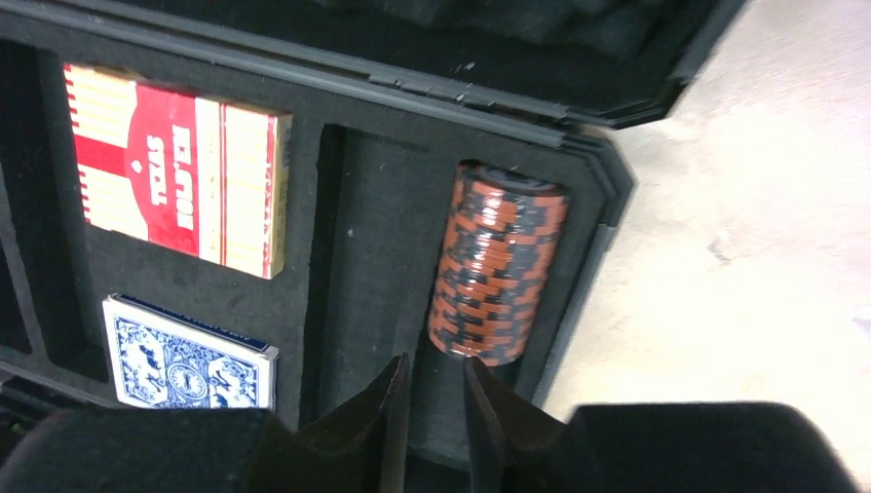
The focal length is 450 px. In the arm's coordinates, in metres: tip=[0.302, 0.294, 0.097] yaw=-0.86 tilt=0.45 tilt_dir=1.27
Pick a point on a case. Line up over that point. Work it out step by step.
Case: at (421, 84)
Spot straight below the gripper: (449, 333)
Offset right in the picture ≈ -0.011 m
Offset up in the picture ≈ 0.086 m
Picture right, in the arm's axes = (cos(yaw), sin(yaw)) = (cos(-0.86), sin(-0.86)) = (0.652, -0.758)
Picture up, in the arm's axes = (-sin(yaw), cos(yaw)) = (0.758, 0.652)
Move = offset right * picture right + offset up * picture up = -0.011 * (0.652, -0.758) + 0.086 * (0.758, 0.652) = (0.058, 0.064) m
Target = tip + move = (0.302, 0.294) + (0.058, 0.064) = (0.360, 0.358) m
Length of the move = sqrt(0.058^2 + 0.064^2) = 0.086 m
Lined up before the move (within 0.02 m)? 0.086 >= 0.02, so no
